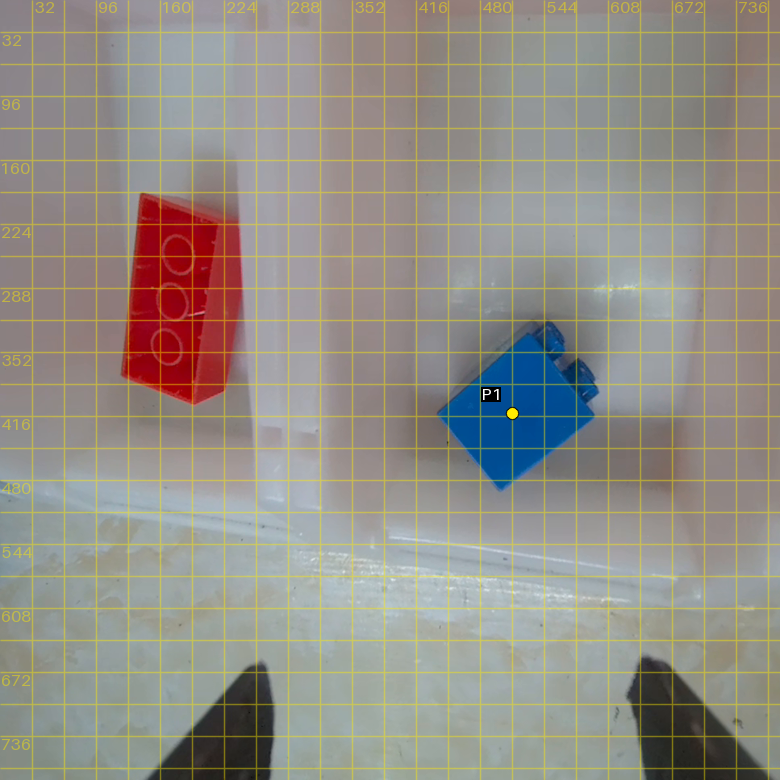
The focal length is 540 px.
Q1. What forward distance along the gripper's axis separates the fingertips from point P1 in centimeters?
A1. 8.4cm

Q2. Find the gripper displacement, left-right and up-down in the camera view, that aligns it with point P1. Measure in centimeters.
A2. 2.1cm to the right, 0.5cm up

